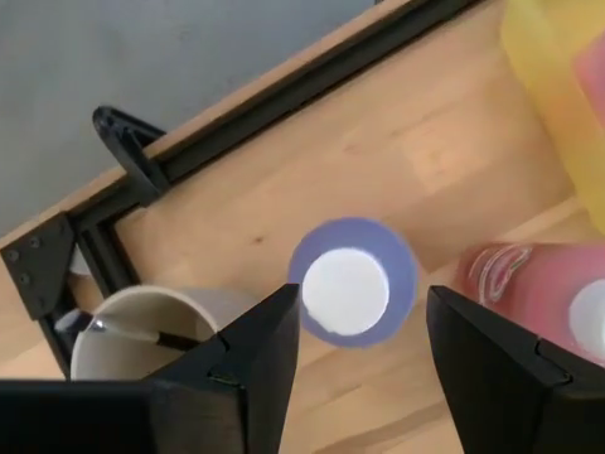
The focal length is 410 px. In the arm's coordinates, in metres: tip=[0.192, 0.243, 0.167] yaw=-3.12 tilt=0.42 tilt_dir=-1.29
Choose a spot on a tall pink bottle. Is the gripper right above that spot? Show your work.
Tall pink bottle: at (574, 303)
Spot straight below the gripper: (364, 296)
Error right in the image ≈ 0.069 m
Error up in the image ≈ -0.004 m
Image right, in the arm's axes = (cos(yaw), sin(yaw)) = (cos(-3.12), sin(-3.12)) = (-1.000, -0.022)
Image up, in the arm's axes = (-sin(yaw), cos(yaw)) = (0.022, -1.000)
Move = error right × image right + error up × image up = 0.069 × (-1.000, -0.022) + (-0.004) × (0.022, -1.000) = (-0.069, 0.002) m
Target = tip + move = (0.192, 0.243) + (-0.069, 0.002) = (0.123, 0.245) m
Distance to move = √((-0.069)² + 0.002²) = 0.069 m
Lined up (within 0.02 m)? 0.069 ≥ 0.02, so no
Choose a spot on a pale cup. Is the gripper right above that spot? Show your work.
Pale cup: at (151, 333)
Spot straight below the gripper: (364, 296)
Error right in the image ≈ -0.120 m
Error up in the image ≈ -0.030 m
Image right, in the arm's axes = (cos(yaw), sin(yaw)) = (cos(-3.12), sin(-3.12)) = (-1.000, -0.022)
Image up, in the arm's axes = (-sin(yaw), cos(yaw)) = (0.022, -1.000)
Move = error right × image right + error up × image up = -0.120 × (-1.000, -0.022) + (-0.030) × (0.022, -1.000) = (0.119, 0.033) m
Target = tip + move = (0.192, 0.243) + (0.119, 0.033) = (0.311, 0.276) m
Distance to move = √(0.119² + 0.033²) = 0.123 m
Lined up (within 0.02 m)? 0.123 ≥ 0.02, so no
